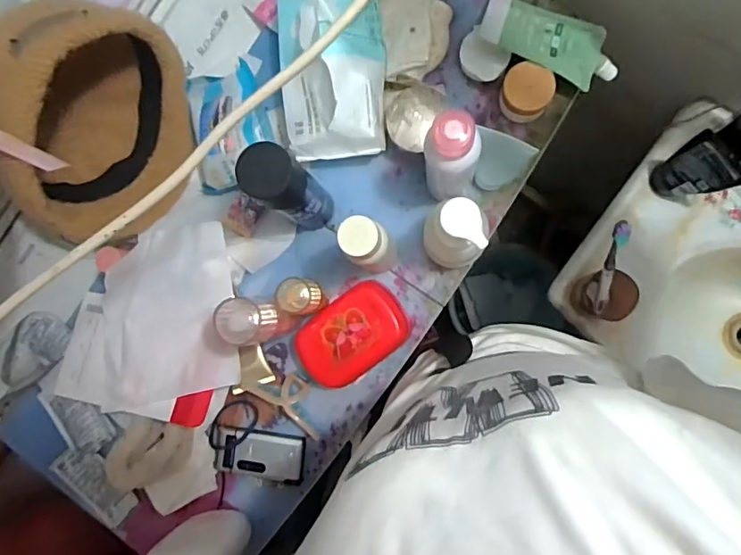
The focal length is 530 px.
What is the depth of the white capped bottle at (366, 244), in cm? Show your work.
Edge pixels: (338, 244), (395, 244)
True span: about 5.8 cm
Span in the image = 395 - 338 = 57 px
Depth = focal length * true span / span in the image = 530 * 5.8 / 57 = 53.9 cm
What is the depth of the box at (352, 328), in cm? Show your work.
Edge pixels: (305, 371), (398, 300)
True span: about 13.4 cm
Span in the image = sqrt((398 - 305)^2 + (371 - 300)^2) = 117 px
Depth = focal length * true span / span in the image = 530 * 13.4 / 117 = 60.7 cm
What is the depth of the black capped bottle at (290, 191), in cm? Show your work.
Edge pixels: (238, 156), (333, 215)
True span: about 11.6 cm
Span in the image = sqrt((333 - 238)^2 + (215 - 156)^2) = 112 px
Depth = focal length * true span / span in the image = 530 * 11.6 / 112 = 54.9 cm
